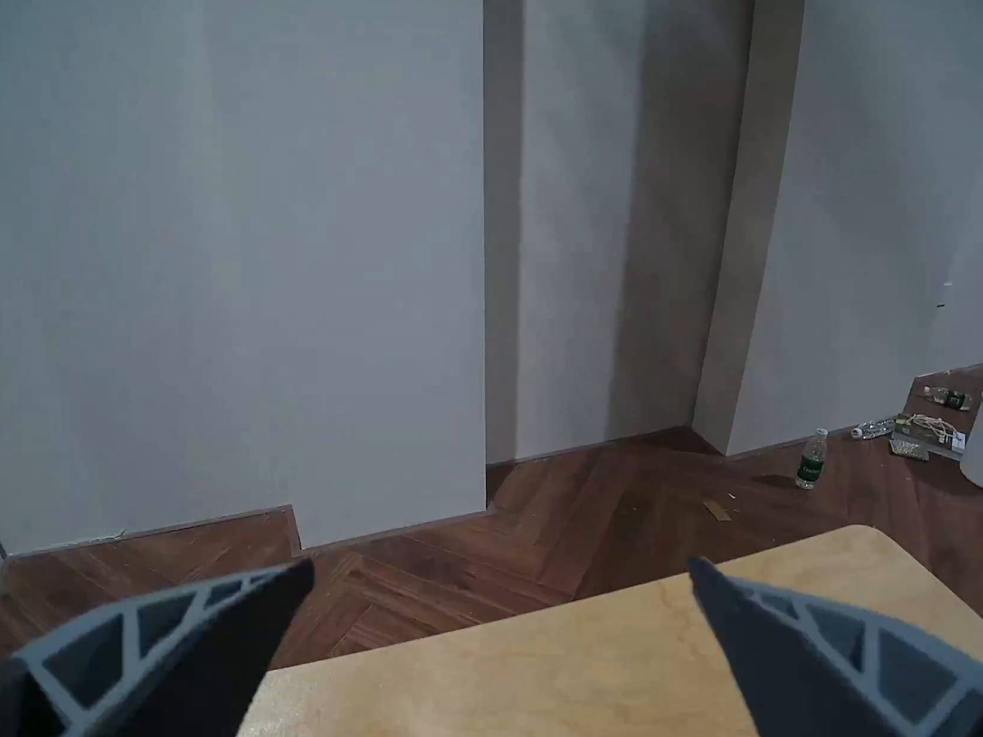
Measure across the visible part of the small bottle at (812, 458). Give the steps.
Real size ~ 18.2 cm
Endpoints: (803, 488), (823, 428)
Size in the image = sqrt((823 - 803)**2 + (488 - 428)**2) = 63 px
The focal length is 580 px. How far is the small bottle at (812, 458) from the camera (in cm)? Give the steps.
Distance from the camera = focal length * real size / size in the image = 580 * 18.2 / 63 = 167.6 cm
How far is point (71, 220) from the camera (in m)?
1.078
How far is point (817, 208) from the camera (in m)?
1.464
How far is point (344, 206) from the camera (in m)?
1.082
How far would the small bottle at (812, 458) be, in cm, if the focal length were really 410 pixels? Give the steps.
Distance from the camera = focal length * real size / size in the image = 410 * 18.2 / 63 = 118.4 cm
